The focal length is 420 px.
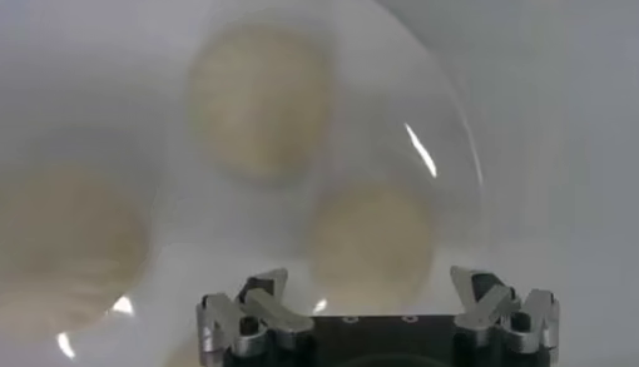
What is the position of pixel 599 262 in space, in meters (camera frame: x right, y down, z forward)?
(0.214, 0.060, 0.299)

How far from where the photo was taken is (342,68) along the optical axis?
0.243 m

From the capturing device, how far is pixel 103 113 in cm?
22.3

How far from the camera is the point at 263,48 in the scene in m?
0.235

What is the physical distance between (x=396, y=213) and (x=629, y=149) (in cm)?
20.1

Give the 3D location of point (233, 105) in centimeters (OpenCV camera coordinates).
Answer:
(-4.7, -4.3, 23.6)

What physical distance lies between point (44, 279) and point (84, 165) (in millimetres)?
61

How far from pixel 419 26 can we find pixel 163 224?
0.195m

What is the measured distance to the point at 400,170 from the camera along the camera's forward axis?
0.841 feet

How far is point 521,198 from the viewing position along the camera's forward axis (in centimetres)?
28.1

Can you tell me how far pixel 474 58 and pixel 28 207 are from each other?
10.68 inches

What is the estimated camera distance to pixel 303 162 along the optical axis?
0.247 meters

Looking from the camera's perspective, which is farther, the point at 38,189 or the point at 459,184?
the point at 459,184

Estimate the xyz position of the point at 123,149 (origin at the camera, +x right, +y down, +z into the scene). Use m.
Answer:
(-0.103, -0.018, 0.227)

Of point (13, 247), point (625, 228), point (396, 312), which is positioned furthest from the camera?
point (625, 228)

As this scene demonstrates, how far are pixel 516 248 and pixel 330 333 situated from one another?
0.610ft

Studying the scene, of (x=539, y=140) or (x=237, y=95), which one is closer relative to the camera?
(x=237, y=95)

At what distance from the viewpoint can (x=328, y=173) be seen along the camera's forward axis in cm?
25.0

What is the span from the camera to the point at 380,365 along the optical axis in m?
0.132

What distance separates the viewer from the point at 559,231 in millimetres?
289

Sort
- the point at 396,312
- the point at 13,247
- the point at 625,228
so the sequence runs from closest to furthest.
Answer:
the point at 13,247, the point at 396,312, the point at 625,228

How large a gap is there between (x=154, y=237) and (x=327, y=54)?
5.51 inches

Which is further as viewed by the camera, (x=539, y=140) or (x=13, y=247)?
(x=539, y=140)
